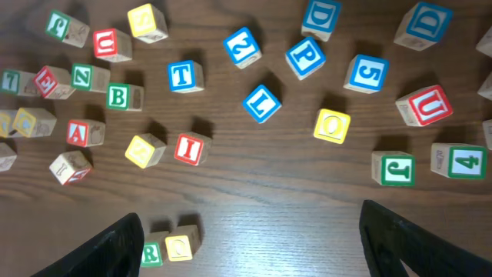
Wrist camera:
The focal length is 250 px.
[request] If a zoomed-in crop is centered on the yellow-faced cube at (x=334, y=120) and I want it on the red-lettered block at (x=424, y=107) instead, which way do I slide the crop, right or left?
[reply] Right
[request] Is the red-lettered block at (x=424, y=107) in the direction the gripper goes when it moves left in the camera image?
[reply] No
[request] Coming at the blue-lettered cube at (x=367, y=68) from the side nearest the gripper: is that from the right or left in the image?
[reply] Left
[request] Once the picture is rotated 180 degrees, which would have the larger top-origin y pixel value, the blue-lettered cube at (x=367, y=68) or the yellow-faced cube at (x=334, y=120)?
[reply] The blue-lettered cube
